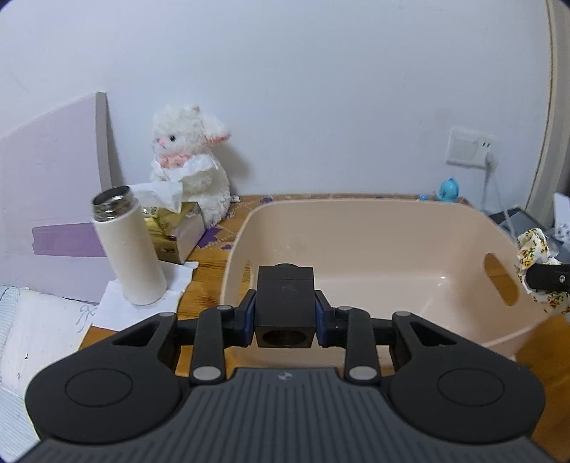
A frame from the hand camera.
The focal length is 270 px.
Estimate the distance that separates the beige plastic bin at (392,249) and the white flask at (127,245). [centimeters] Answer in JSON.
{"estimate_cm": 33.6}

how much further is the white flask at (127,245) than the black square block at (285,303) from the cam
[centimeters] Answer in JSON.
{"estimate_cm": 14.4}

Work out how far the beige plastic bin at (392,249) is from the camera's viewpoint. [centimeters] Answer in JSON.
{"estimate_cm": 33.9}

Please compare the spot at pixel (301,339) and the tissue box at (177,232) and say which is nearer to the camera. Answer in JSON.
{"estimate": "spot at pixel (301,339)"}

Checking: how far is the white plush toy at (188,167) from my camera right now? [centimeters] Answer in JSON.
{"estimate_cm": 41.9}

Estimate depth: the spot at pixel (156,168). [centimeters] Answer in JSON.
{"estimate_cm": 43.6}

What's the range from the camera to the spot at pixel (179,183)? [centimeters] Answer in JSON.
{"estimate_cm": 39.3}

